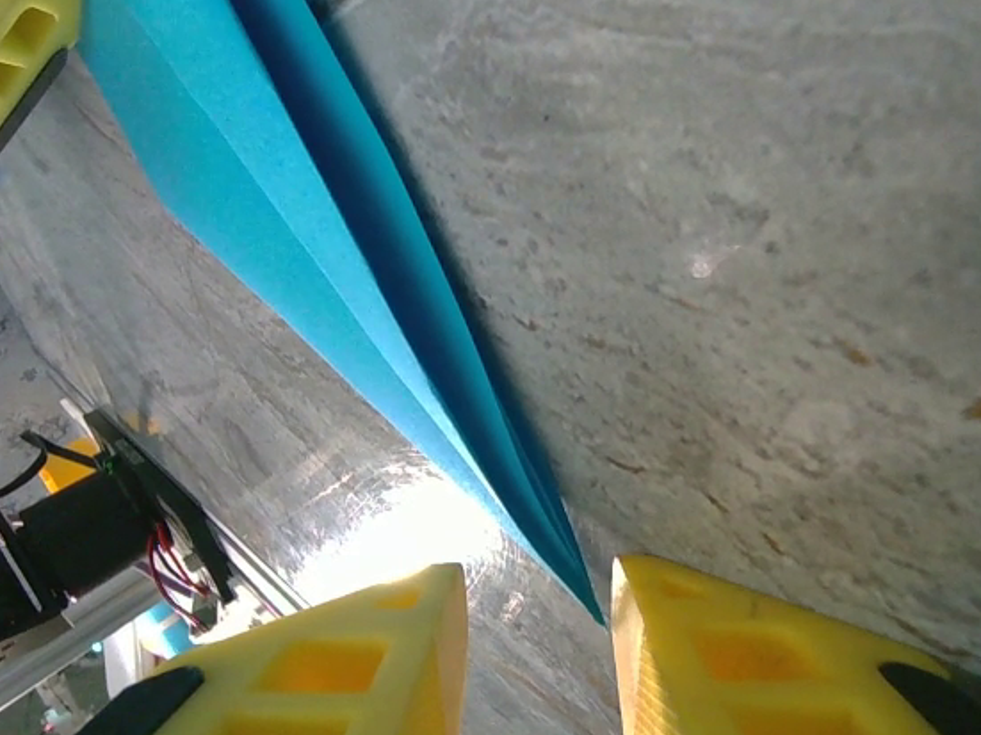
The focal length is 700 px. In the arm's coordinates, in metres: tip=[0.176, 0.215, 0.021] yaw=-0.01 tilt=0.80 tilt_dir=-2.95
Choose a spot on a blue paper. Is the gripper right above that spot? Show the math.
Blue paper: pixel (251, 132)
Going straight down, the gripper lands at: (571, 564)
Gap right in the picture ≈ -0.065 m
Gap up in the picture ≈ 0.048 m
Picture right, in the arm's axes = (cos(yaw), sin(yaw)) = (cos(-0.01), sin(-0.01)) = (1.000, -0.010)
Picture up, in the arm's axes = (-sin(yaw), cos(yaw)) = (0.010, 1.000)
Move = gap right × picture right + gap up × picture up = -0.065 × (1.000, -0.010) + 0.048 × (0.010, 1.000) = (-0.065, 0.049) m
New position = tip + move = (0.176, 0.215) + (-0.065, 0.049) = (0.111, 0.264) m
Length of the move = √((-0.065)² + 0.049²) = 0.081 m
Lined up (within 0.02 m)? 0.081 ≥ 0.02, so no
